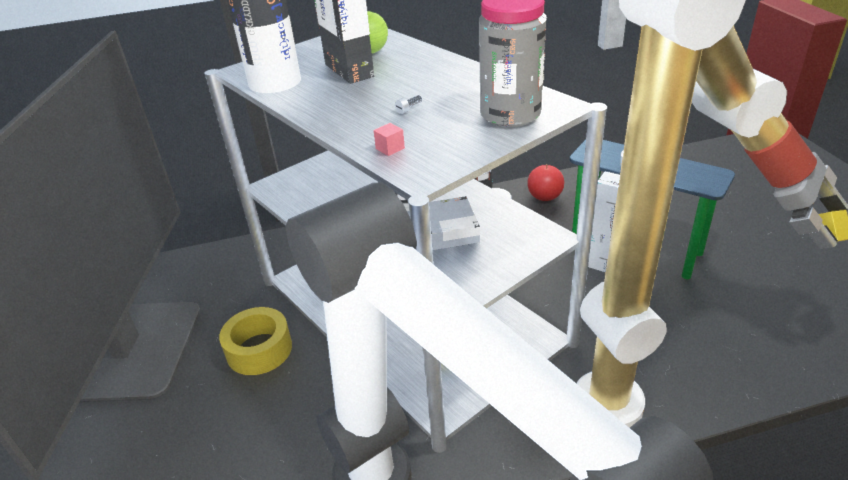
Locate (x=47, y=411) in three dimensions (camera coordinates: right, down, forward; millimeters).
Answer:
(-503, 229, 862)

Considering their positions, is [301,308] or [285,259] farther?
[285,259]

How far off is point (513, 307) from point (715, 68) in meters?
0.560

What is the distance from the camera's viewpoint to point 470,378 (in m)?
0.547

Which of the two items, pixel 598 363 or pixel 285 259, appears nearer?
pixel 598 363

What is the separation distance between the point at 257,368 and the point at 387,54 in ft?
1.782

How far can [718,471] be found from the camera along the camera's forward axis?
63.65 inches

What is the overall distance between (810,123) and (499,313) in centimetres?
167.4

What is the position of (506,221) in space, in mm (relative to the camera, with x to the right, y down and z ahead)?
(126, -28, 984)

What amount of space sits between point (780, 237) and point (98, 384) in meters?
1.262

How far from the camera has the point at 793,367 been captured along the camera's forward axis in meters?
1.000

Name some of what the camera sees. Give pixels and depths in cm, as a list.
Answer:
- bolt (405, 105): 81.9 cm
- jar (511, 61): 72.7 cm

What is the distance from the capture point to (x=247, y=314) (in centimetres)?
110.7

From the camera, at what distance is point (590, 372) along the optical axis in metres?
0.977

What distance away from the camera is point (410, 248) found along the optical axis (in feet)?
1.858

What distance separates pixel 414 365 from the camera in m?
1.041

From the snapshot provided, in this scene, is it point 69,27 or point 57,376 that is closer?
point 57,376

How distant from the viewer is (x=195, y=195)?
110.79 inches
